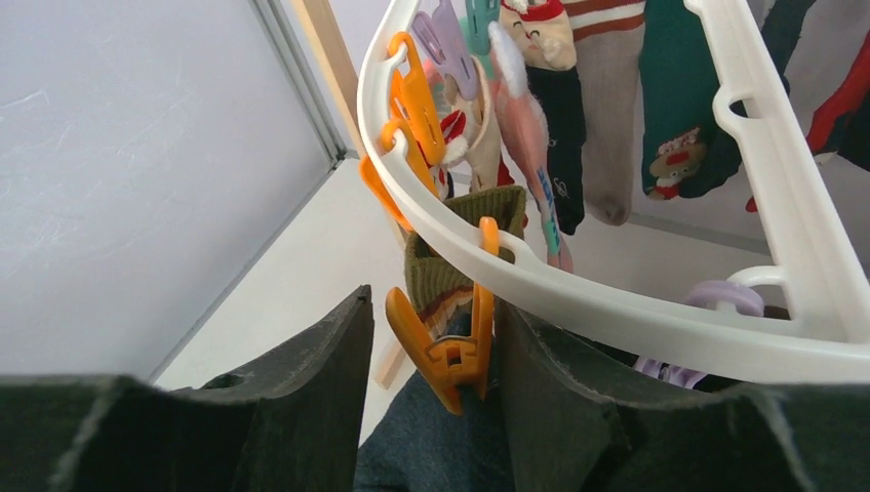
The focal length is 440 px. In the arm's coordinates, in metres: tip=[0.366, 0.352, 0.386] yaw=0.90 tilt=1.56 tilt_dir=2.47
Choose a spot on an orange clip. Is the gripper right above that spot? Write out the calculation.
Orange clip: pixel (451, 359)
Spot straight below the gripper: (434, 296)
Offset right in the image ≈ 0.004 m
Offset up in the image ≈ -0.020 m
Image right, in the arm's axes = (cos(yaw), sin(yaw)) = (cos(0.90), sin(0.90)) = (0.622, 0.783)
Image up, in the arm's axes = (-sin(yaw), cos(yaw)) = (-0.783, 0.622)
Move = offset right · image right + offset up · image up = 0.004 · (0.622, 0.783) + (-0.020) · (-0.783, 0.622) = (0.018, -0.009) m
Goal = tip + move = (0.366, 0.352) + (0.018, -0.009) = (0.384, 0.343) m
Length of the move = √(0.018² + (-0.009)²) = 0.02012 m
Lined up (within 0.02 m)? 0.02012 ≥ 0.02, so no
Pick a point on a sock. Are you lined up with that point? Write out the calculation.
Sock: pixel (605, 19)
Spot straight below the gripper: (434, 296)
Offset right in the image ≈ 0.125 m
Offset up in the image ≈ 0.274 m
Image right, in the arm's axes = (cos(yaw), sin(yaw)) = (cos(0.90), sin(0.90)) = (0.622, 0.783)
Image up, in the arm's axes = (-sin(yaw), cos(yaw)) = (-0.783, 0.622)
Move = offset right · image right + offset up · image up = 0.125 · (0.622, 0.783) + 0.274 · (-0.783, 0.622) = (-0.137, 0.268) m
Goal = tip + move = (0.366, 0.352) + (-0.137, 0.268) = (0.229, 0.620) m
Length of the move = √((-0.137)² + 0.268²) = 0.301 m
Lined up (within 0.02 m)? 0.301 ≥ 0.02, so no
